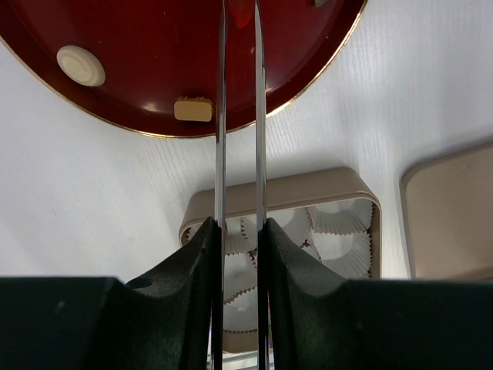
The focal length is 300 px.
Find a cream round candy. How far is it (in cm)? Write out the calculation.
Pixel: (79, 65)
Endpoints: (71, 79), (91, 53)
Apparent span = sqrt((91 - 71)^2 + (79 - 53)^2) = 33 px
Actual span: about 2.7 cm
Distance from the camera = focal length * actual span / apparent span = 300 * 2.7 / 33 = 24.5 cm
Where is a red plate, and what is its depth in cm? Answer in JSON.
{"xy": [155, 46], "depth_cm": 25.2}
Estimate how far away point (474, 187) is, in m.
0.315
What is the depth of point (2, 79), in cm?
26.6
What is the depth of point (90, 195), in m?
0.318
